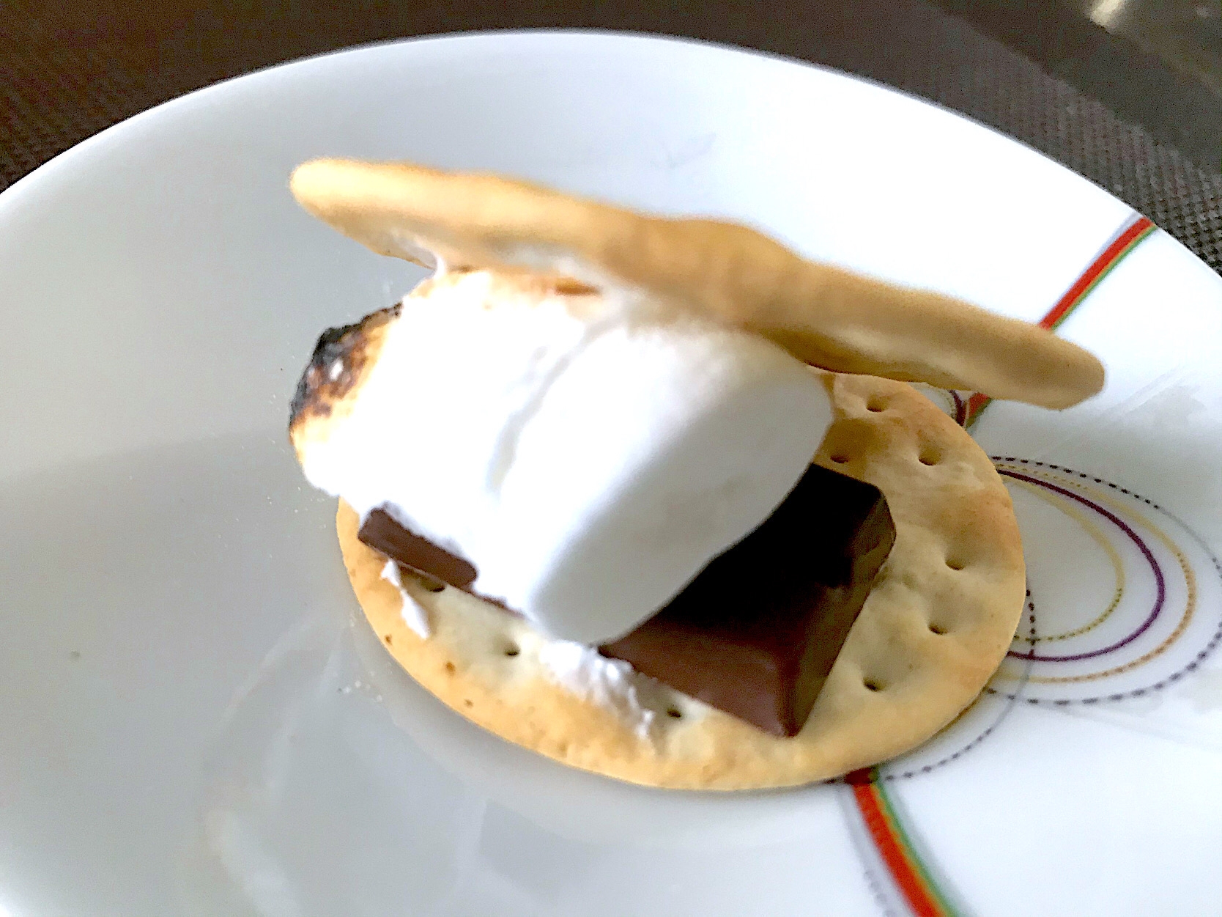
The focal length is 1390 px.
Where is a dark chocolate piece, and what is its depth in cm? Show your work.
Location: (741, 600)
Endpoints: (371, 545), (865, 597)
Apparent size = √((865 − 371)² + (597 − 545)²) = 497 px
Physical size ≈ 4.5 cm
Depth = focal length × physical size / apparent size = 1390 × 4.5 / 497 = 12.6 cm
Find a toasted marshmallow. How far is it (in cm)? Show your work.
Location: (559, 440)
Endpoints: (294, 404), (804, 470)
Apparent size = √((804 − 294)² + (470 − 404)²) = 514 px
Physical size ≈ 4.2 cm
Depth = focal length × physical size / apparent size = 1390 × 4.2 / 514 = 11.4 cm
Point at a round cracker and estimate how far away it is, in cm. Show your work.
Location: (700, 275)
Endpoints: (297, 171), (1097, 379)
Apparent size = √((1097 − 297)² + (379 − 171)²) = 827 px
Physical size ≈ 6.1 cm
Depth = focal length × physical size / apparent size = 1390 × 6.1 / 827 = 10.3 cm
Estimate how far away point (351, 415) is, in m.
0.125
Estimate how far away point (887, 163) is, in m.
0.172
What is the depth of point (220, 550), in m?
0.138
